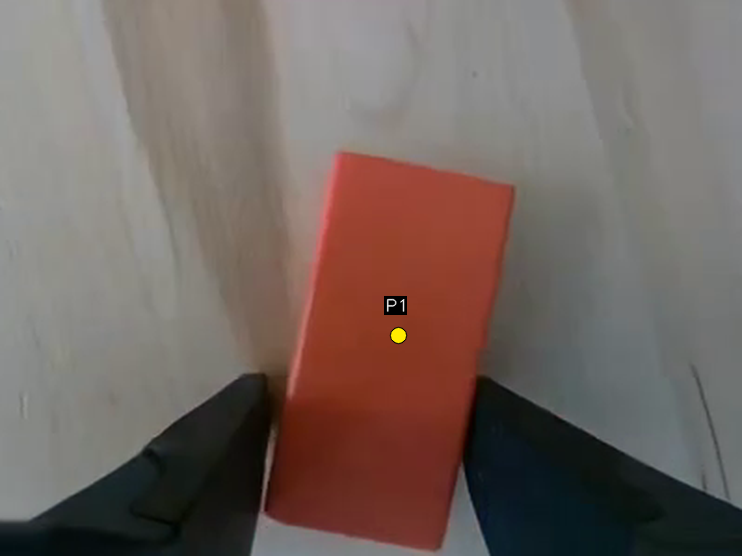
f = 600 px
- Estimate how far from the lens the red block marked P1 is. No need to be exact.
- 0.09 m
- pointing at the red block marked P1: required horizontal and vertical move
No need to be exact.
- 0.00 m to the right; 0.02 m up
